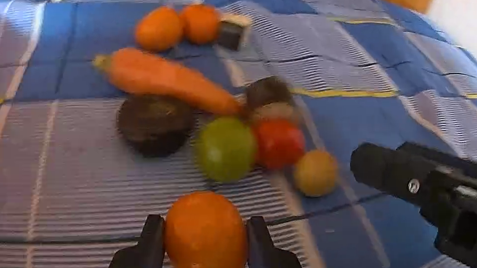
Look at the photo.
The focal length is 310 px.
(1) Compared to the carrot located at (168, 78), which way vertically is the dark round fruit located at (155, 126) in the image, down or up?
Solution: Down
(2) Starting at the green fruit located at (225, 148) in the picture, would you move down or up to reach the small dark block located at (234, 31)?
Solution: Up
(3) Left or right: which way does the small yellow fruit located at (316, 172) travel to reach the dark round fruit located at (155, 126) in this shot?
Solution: Left
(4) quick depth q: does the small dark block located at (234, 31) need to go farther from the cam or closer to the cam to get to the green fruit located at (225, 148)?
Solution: Closer
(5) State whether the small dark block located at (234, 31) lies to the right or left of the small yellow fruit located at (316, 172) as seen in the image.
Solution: Left
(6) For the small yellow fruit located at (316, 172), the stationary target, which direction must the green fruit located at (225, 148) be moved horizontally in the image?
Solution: Right
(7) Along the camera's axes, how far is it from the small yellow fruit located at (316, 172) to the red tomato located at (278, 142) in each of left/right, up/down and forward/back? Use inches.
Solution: 0.8 inches left, 0.6 inches up and 0.3 inches forward
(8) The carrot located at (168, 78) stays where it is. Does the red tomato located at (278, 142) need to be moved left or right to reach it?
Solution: Left
